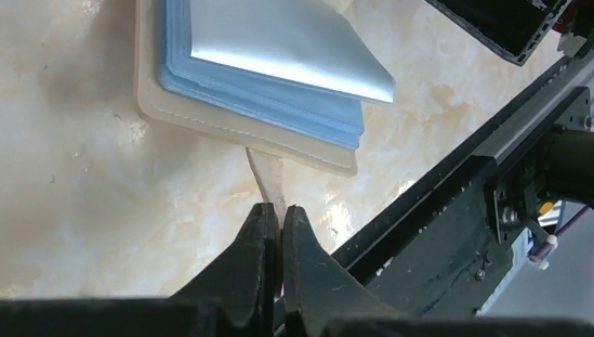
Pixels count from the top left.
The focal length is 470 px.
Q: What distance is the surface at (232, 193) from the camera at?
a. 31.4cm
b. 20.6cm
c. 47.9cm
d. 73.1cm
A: b. 20.6cm
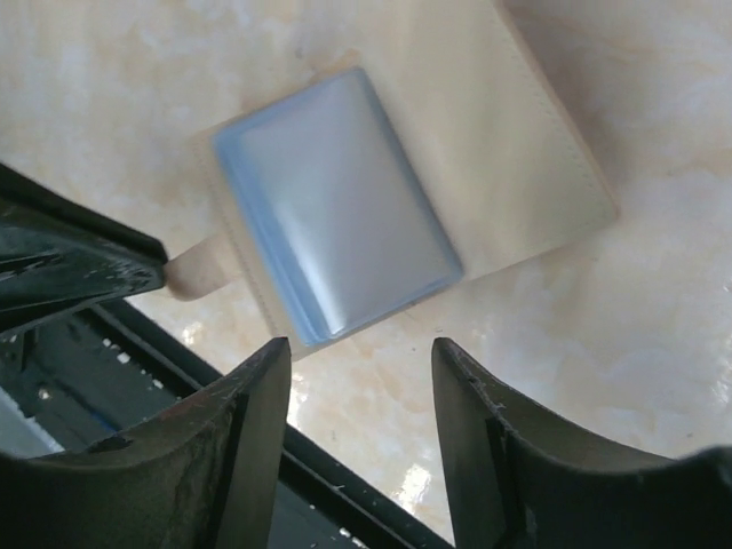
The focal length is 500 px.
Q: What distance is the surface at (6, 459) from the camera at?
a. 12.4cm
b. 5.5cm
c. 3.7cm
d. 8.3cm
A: c. 3.7cm
